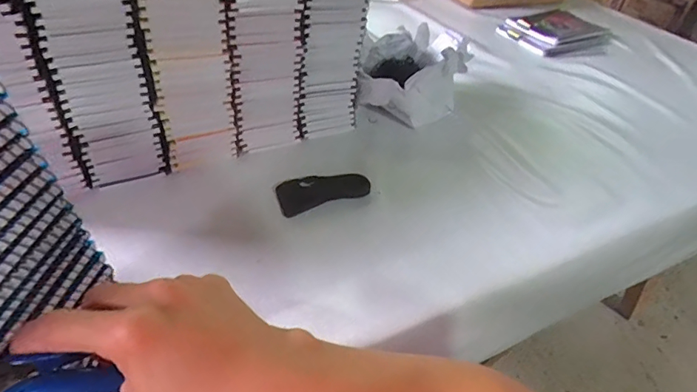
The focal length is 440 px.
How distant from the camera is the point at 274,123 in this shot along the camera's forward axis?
2.052 ft

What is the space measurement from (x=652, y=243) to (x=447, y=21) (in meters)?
0.734

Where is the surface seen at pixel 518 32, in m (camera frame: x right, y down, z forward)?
(0.402, -0.386, 1.035)

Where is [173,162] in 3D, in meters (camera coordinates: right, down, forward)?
(-0.233, -0.045, 0.581)

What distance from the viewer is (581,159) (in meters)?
0.685

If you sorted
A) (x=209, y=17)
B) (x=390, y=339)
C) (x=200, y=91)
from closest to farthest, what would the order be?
(x=390, y=339)
(x=209, y=17)
(x=200, y=91)

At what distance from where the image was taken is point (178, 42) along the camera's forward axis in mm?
484

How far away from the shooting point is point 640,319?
1401 mm

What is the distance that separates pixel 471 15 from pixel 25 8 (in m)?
0.930

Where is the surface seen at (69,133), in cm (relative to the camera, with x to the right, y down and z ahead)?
(-31.7, -7.1, 49.7)

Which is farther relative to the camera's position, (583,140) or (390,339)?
(583,140)

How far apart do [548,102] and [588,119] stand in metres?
0.074

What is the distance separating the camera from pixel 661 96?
87.0 centimetres

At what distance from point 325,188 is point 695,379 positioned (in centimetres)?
141.4

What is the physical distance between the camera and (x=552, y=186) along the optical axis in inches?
25.19

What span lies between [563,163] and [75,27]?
2.150 ft

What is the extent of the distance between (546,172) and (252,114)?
43.3cm

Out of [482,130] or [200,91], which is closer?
[200,91]

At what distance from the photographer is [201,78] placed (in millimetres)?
521

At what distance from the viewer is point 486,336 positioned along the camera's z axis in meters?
0.519

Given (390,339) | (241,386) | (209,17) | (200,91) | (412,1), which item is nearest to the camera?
(241,386)

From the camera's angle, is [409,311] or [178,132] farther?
[178,132]

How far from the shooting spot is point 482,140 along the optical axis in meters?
0.693
